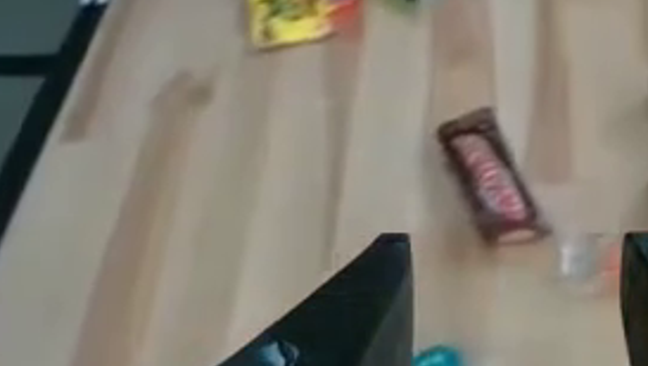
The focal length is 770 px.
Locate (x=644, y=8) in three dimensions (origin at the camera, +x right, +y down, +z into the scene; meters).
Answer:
(0.208, -0.114, 0.474)

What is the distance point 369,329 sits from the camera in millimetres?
76

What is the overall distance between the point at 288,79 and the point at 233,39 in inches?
2.30

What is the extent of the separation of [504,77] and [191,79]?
0.200m

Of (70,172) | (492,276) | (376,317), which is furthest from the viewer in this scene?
(70,172)

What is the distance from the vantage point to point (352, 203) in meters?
0.430

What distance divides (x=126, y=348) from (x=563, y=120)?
10.27 inches

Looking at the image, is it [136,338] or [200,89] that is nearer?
[136,338]

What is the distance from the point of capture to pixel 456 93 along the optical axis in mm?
463

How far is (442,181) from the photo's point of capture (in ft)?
1.396

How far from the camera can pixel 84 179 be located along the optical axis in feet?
1.581

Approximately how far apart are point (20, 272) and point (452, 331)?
0.235 meters

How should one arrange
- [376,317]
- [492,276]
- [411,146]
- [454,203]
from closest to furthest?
[376,317], [492,276], [454,203], [411,146]

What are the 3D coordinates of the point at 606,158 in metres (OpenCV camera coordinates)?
(0.156, -0.013, 0.410)

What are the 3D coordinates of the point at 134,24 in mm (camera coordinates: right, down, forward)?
(-128, -110, 563)

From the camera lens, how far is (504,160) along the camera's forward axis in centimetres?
41.3

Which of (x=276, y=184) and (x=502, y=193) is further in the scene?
(x=276, y=184)

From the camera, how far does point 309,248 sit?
1.373 feet

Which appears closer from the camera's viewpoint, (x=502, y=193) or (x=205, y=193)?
(x=502, y=193)

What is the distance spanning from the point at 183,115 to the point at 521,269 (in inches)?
9.16

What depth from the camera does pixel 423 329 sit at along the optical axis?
1.230 ft

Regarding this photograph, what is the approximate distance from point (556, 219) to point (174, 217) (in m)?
0.209

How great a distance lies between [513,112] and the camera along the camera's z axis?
445 mm
